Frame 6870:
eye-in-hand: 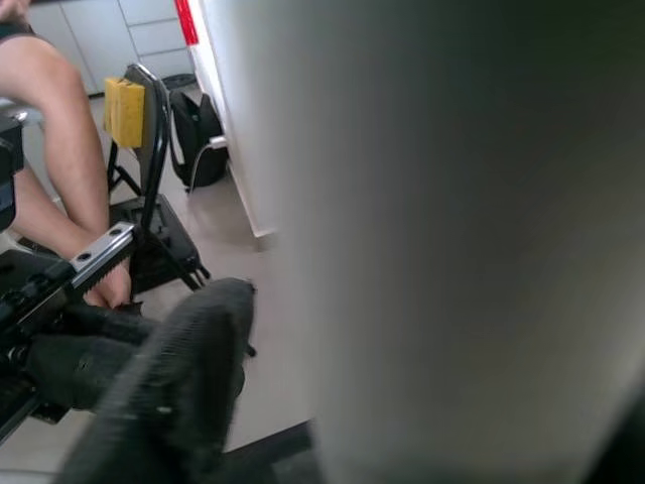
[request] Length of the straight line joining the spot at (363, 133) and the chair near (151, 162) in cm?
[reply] approx 77.8 cm
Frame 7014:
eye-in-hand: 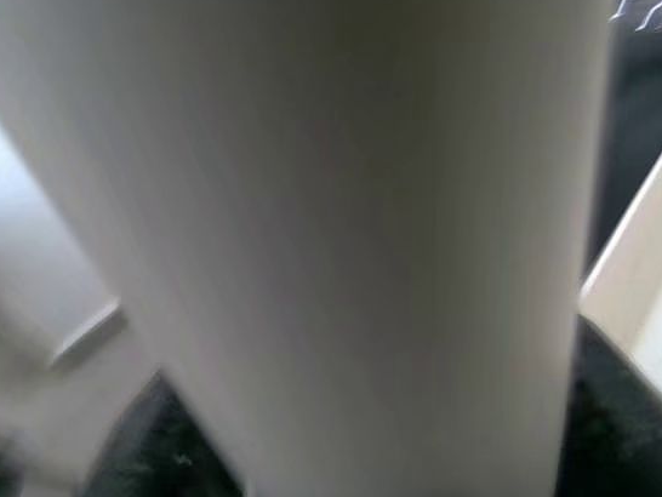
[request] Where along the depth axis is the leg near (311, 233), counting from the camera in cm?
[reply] The leg near (311, 233) sits about 5.1 cm away.
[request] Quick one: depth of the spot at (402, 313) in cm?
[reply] Close to 5.4 cm.
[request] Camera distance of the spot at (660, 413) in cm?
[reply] I'd say 6.2 cm.
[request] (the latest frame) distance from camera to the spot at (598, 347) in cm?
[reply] Depth: 6.9 cm.
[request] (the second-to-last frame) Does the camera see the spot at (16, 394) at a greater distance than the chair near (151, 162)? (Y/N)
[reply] N
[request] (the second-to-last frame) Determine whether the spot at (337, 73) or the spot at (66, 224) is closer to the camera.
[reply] The nearer one is the spot at (337, 73).
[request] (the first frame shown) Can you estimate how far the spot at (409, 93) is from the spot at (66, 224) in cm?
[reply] ~90.6 cm
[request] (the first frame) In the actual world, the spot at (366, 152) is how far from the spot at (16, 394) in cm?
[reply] 16.5 cm
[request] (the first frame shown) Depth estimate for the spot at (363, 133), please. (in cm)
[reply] Close to 6.5 cm.
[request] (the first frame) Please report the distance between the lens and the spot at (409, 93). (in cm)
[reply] Close to 6.0 cm.
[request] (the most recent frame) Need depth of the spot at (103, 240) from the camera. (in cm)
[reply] Estimated at 6.1 cm.
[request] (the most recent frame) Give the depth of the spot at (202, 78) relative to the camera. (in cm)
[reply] 4.5 cm.
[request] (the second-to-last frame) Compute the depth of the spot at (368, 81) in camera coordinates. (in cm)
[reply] Estimated at 6.2 cm.
